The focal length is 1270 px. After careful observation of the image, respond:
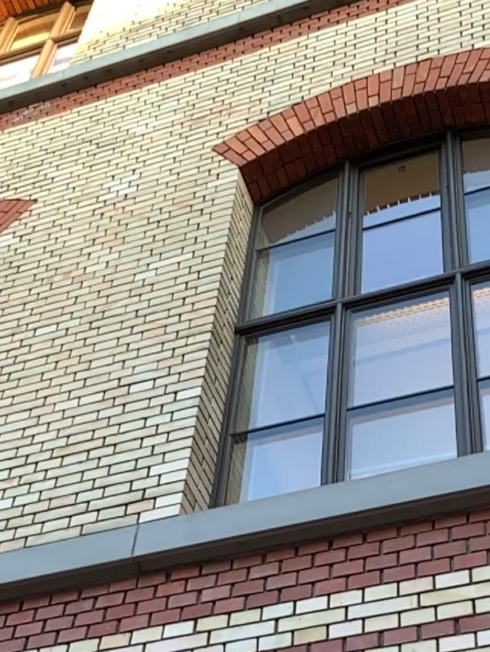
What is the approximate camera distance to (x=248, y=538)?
188 inches

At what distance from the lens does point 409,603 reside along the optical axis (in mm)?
4254

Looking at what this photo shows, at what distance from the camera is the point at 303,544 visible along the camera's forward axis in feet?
15.3

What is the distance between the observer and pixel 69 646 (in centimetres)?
470
